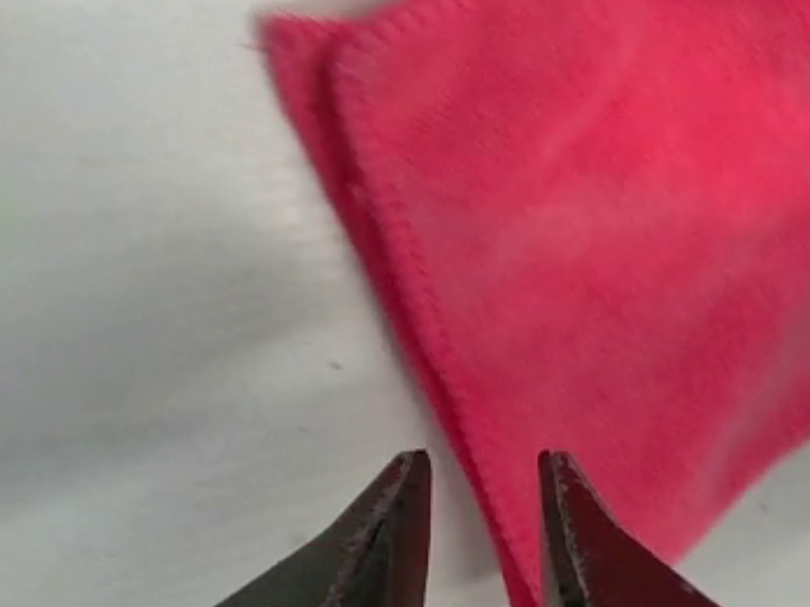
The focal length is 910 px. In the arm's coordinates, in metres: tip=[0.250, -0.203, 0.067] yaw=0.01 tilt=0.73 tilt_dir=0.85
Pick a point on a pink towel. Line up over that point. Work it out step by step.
Pink towel: at (673, 166)
Spot straight below the gripper: (358, 352)
Error right in the picture ≈ 0.075 m
Error up in the picture ≈ 0.035 m
Picture right, in the arm's axes = (cos(yaw), sin(yaw)) = (cos(0.01), sin(0.01)) = (1.000, 0.010)
Picture up, in the arm's axes = (-sin(yaw), cos(yaw)) = (-0.010, 1.000)
Move = error right · picture right + error up · picture up = 0.075 · (1.000, 0.010) + 0.035 · (-0.010, 1.000) = (0.075, 0.036) m
Goal = tip + move = (0.250, -0.203) + (0.075, 0.036) = (0.325, -0.167) m
Length of the move = √(0.075² + 0.036²) = 0.083 m
Lined up before moving (within 0.02 m)? 0.083 ≥ 0.02, so no
